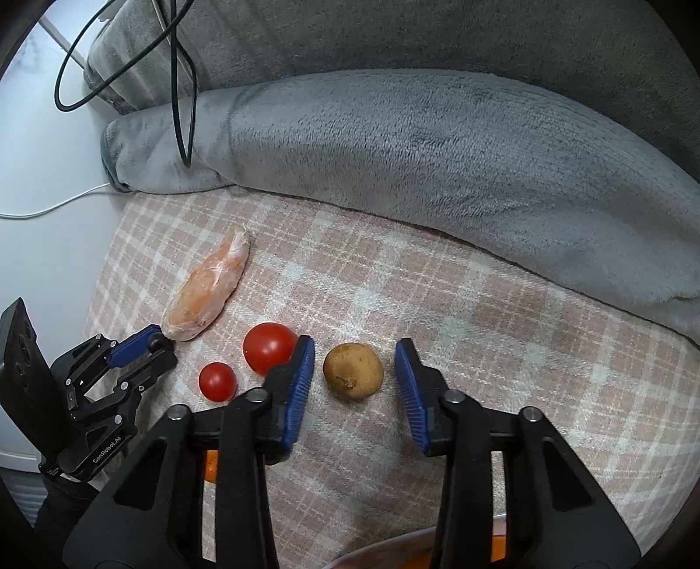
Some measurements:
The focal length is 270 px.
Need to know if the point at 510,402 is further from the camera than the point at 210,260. no
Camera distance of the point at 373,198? approx. 142mm
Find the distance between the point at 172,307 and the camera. approx. 155mm
